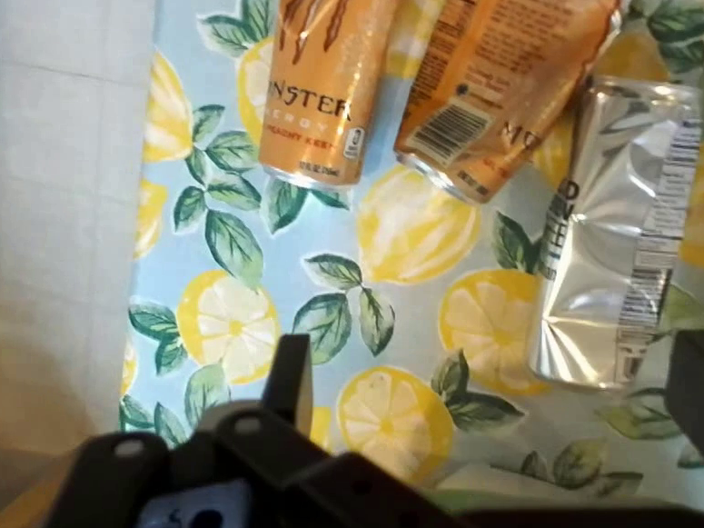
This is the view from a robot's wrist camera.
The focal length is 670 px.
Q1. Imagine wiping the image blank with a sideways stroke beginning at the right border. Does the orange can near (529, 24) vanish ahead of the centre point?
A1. Yes.

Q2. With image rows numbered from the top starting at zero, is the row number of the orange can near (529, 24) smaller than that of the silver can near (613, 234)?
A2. Yes.

